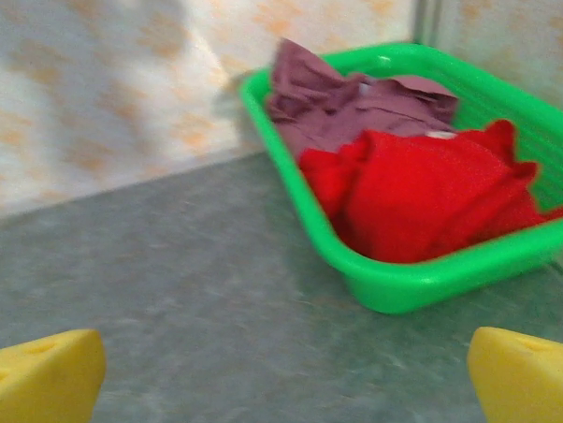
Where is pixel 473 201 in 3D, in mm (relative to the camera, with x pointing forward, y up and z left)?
(264, 7, -140)

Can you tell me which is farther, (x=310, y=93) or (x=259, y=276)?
(x=310, y=93)

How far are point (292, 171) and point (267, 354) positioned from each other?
0.489 feet

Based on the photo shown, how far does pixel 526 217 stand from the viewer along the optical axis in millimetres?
264

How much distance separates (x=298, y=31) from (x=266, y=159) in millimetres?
171

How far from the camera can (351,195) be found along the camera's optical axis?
29.5 centimetres

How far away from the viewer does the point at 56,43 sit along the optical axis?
1.333ft

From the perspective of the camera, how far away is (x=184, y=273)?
0.365 meters

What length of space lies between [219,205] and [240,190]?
3.5cm

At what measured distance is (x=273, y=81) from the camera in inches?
18.40

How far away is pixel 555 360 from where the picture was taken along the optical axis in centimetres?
7.1

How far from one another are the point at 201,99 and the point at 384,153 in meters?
0.288

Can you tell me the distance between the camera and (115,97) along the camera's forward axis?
0.458 m

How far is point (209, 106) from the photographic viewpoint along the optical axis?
0.498 metres

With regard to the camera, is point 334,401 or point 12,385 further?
point 334,401

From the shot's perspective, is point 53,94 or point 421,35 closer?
point 53,94

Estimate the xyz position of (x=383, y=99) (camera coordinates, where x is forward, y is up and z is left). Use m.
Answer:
(0.467, 0.144, -0.132)

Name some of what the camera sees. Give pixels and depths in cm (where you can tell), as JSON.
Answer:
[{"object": "mauve shirt", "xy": [355, 109], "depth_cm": 48.7}, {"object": "green basket", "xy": [402, 290]}, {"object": "red shirt", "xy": [421, 197], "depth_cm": 26.9}]
